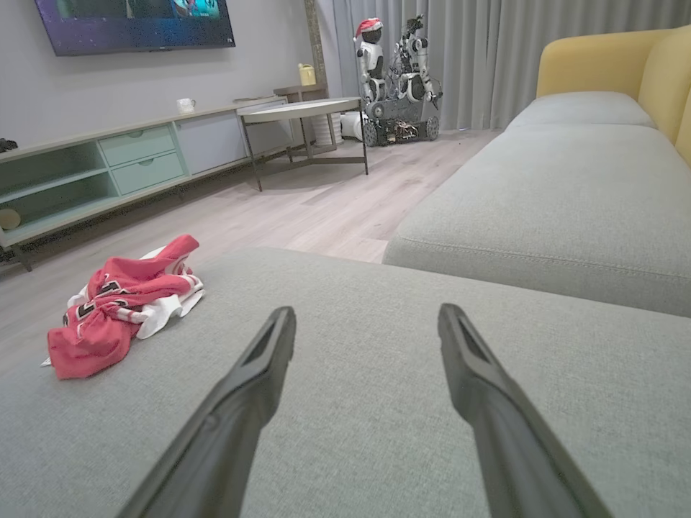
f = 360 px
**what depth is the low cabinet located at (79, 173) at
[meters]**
1.874

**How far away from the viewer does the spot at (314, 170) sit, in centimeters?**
274.4

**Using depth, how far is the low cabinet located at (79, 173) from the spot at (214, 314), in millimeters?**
1949

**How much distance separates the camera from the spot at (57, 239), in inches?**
83.6

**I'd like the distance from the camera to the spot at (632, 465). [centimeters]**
19.2

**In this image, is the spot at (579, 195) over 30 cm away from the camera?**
yep

